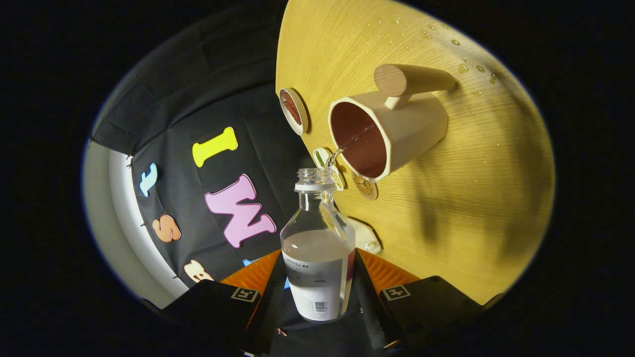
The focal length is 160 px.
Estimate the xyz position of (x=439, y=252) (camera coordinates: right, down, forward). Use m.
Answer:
(0.225, 0.149, 0.226)

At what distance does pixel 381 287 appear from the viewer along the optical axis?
7.8 cm

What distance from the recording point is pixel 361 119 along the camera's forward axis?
0.14 m

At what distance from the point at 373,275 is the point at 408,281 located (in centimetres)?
2.6

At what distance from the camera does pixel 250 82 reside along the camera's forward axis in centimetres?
74.8

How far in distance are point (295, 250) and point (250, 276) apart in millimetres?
42

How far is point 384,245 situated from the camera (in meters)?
0.47

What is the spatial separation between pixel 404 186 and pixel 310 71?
352 mm

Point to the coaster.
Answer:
(293, 111)

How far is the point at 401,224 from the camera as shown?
0.33 metres

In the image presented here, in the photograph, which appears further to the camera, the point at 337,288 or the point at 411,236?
the point at 411,236

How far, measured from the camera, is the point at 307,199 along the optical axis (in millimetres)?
120

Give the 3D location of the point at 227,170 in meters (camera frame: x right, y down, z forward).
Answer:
(-0.481, -0.083, 0.725)

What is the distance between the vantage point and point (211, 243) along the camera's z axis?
2.223ft

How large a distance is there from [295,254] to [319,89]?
374 millimetres

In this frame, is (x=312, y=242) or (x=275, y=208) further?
(x=275, y=208)

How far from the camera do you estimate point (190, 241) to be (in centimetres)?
65.6

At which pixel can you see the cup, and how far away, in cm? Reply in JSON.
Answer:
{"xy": [384, 134], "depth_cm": 8.7}

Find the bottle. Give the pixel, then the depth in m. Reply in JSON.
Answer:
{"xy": [317, 258], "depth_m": 0.103}

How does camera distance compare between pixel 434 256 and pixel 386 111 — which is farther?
pixel 434 256
